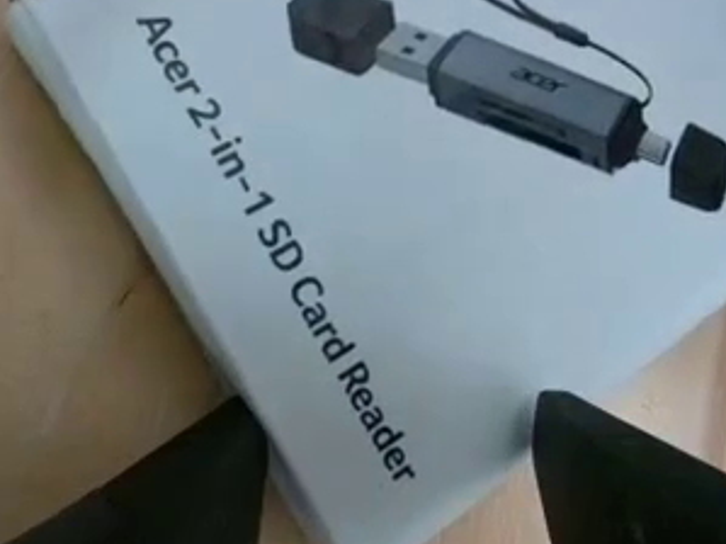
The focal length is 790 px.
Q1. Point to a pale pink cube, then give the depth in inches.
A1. Pale pink cube not visible.

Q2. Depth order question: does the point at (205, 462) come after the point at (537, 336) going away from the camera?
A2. No.

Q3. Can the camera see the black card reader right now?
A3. Yes.

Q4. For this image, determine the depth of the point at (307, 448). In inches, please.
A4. 3.7 inches.

